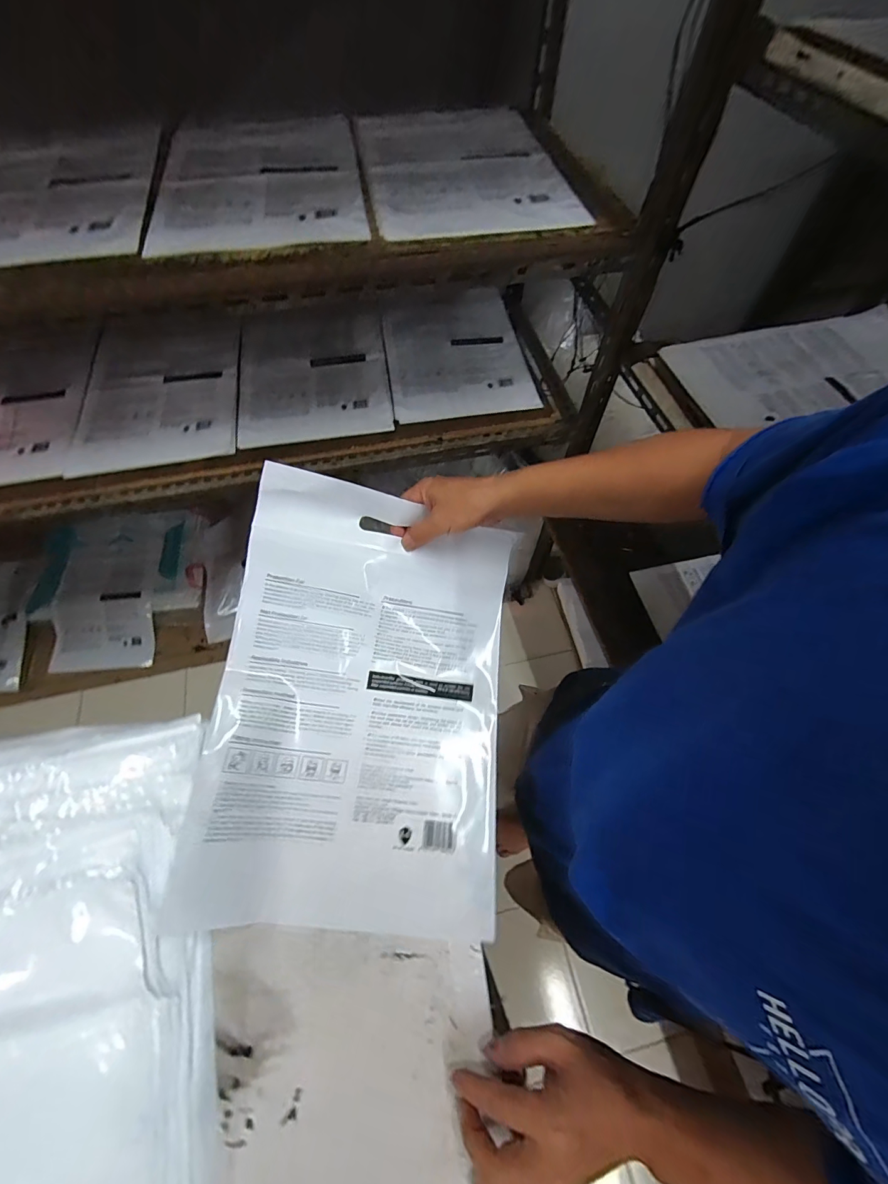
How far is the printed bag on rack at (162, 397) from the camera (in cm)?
88.1
